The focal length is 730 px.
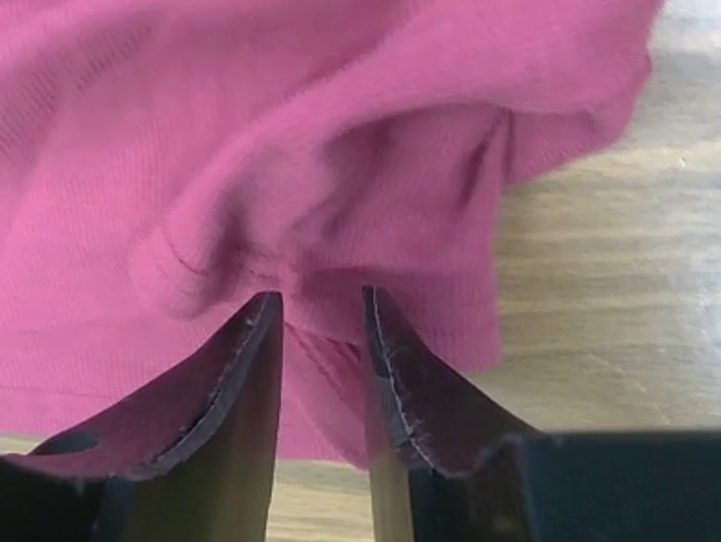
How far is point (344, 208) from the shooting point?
0.151m

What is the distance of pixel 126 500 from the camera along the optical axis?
53 mm

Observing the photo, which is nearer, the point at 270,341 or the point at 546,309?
the point at 270,341

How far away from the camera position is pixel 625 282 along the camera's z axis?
6.16 inches

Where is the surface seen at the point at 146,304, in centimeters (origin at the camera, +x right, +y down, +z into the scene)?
(-5.0, 0.8, 17.1)

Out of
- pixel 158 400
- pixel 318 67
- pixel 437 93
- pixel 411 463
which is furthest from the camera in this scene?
pixel 318 67

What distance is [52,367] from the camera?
0.187 m

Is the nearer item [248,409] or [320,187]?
[248,409]

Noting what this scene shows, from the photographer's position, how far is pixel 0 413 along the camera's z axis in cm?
19.8

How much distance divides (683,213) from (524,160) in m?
0.035

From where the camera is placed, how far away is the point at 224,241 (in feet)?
0.499

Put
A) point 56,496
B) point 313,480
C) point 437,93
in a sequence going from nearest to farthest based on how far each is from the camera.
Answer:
point 56,496
point 437,93
point 313,480

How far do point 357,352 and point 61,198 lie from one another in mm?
77

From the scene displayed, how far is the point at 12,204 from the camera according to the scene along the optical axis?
16.5 centimetres

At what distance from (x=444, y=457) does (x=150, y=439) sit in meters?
0.030

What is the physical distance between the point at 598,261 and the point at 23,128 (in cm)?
12.8

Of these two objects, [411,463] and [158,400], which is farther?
[158,400]

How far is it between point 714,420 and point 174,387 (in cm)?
12.1

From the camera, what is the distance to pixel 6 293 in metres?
0.176

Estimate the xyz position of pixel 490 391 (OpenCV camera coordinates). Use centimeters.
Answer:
(3.0, 2.8, 17.2)

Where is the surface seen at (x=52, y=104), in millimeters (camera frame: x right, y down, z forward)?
(-66, -36, 152)

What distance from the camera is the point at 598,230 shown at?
155mm
